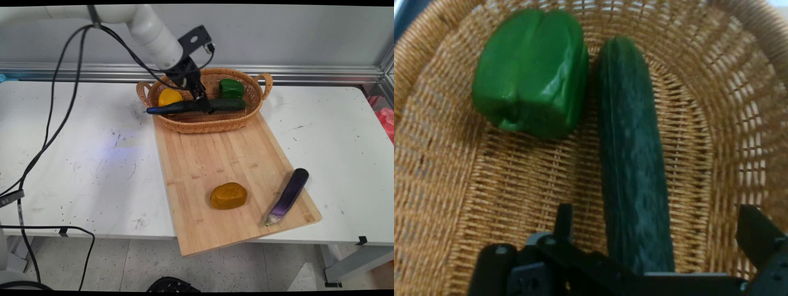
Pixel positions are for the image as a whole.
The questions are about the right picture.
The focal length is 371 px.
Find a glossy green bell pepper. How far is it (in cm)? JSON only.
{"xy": [532, 70], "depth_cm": 22.6}
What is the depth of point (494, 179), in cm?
27.7
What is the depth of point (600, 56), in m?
0.267
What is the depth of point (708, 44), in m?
0.269
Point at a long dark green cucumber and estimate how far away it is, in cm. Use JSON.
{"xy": [631, 155], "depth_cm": 21.3}
